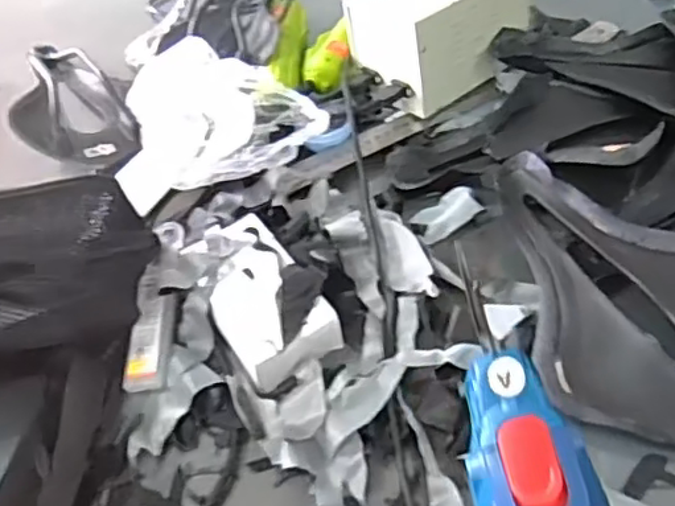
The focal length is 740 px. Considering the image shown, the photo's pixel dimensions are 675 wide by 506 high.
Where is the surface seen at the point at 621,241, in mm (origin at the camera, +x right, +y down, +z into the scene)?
(202, -9, 521)

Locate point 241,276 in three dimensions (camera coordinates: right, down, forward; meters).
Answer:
(-0.067, 0.015, 0.532)

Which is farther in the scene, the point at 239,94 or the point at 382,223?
the point at 239,94

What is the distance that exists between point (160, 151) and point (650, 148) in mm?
401

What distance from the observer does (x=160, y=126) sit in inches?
24.81

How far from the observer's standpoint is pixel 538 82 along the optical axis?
631 millimetres

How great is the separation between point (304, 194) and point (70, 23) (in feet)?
1.632

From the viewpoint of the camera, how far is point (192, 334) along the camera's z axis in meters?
0.533

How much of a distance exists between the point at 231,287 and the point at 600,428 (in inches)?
10.06

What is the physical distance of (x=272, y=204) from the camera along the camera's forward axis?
600mm

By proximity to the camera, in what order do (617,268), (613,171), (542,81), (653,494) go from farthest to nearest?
(542,81)
(613,171)
(617,268)
(653,494)

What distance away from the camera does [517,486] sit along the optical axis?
7.69 inches

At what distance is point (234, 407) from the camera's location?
49.6cm

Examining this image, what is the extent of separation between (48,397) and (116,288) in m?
0.076

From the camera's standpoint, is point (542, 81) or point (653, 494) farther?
point (542, 81)

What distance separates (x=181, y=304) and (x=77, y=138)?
23.8 cm

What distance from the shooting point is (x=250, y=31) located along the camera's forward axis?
730 millimetres

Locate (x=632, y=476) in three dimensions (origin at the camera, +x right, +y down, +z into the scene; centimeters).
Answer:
(17.1, 12.8, 44.1)

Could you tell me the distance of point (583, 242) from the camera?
0.542m

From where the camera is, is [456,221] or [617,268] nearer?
[617,268]

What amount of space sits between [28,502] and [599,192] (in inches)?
17.32

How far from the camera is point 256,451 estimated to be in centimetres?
48.1

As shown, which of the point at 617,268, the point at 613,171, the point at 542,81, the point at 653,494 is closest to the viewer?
the point at 653,494
